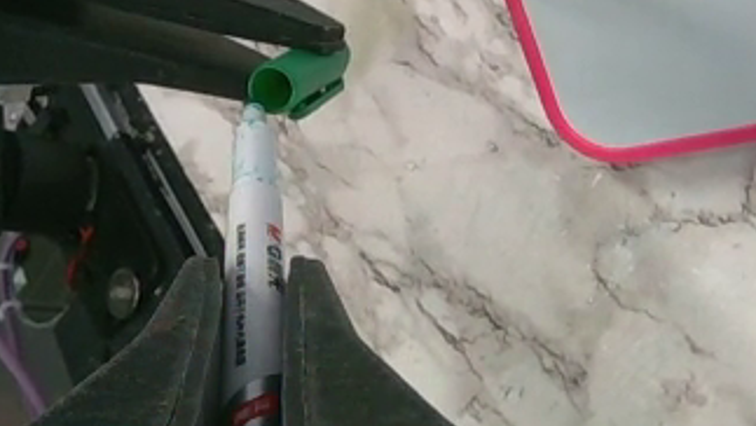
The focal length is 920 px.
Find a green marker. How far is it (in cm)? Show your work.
Location: (293, 83)
Edges: (298, 50), (301, 118)
Span in the image = √((301 − 298)² + (118 − 50)²) = 68 px
Physical span ≈ 1.5 cm
Depth = focal length × physical span / span in the image = 920 × 1.5 / 68 = 20.3 cm
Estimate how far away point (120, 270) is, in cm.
56.0
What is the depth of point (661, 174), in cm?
34.8
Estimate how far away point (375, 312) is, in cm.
43.1
